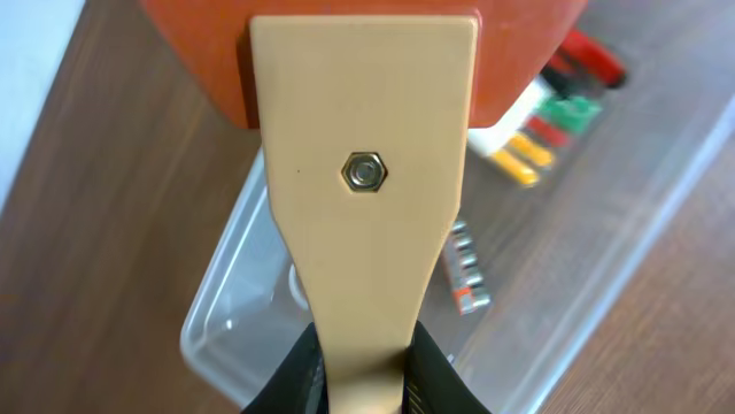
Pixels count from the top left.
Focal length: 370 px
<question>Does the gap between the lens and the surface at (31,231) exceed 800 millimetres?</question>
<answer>No</answer>
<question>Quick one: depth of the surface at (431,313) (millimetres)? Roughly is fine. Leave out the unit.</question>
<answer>291</answer>
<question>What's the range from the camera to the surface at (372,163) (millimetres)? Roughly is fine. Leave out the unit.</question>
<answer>62</answer>
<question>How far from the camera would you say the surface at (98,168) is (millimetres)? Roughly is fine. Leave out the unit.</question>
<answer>336</answer>
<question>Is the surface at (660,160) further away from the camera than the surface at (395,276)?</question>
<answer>Yes</answer>
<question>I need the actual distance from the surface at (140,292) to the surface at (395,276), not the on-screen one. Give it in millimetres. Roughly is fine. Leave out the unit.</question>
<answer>349</answer>
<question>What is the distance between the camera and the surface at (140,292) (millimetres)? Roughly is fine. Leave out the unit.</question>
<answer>338</answer>
